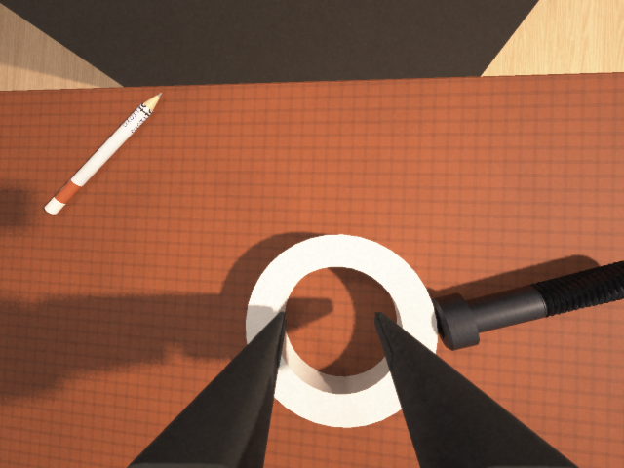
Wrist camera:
gripper has to go left to reach the pen at pixel column 101, row 155?
a. Yes
b. No
a
how far forward along the approach axis is the pen at pixel column 101, row 155 relative to the finger tips
a. 14 centimetres
b. 28 centimetres
c. 7 centimetres
c
How far should the fingers shift up or down, in the wrist frame, to be in line with the roll of tape at pixel column 315, row 385?
a. down 4 centimetres
b. up 4 centimetres
a
How far laterally do the gripper fingers have to travel to be aligned with the bolt at pixel column 525, row 303?
a. left 11 centimetres
b. right 11 centimetres
b
How far does pixel column 487, row 96 sit from the gripper fingertips?
a. 34 centimetres
b. 9 centimetres
c. 17 centimetres
c
How far is pixel column 8, row 221 from the end of the gripper fingers?
a. 127 centimetres
b. 58 centimetres
c. 27 centimetres
c
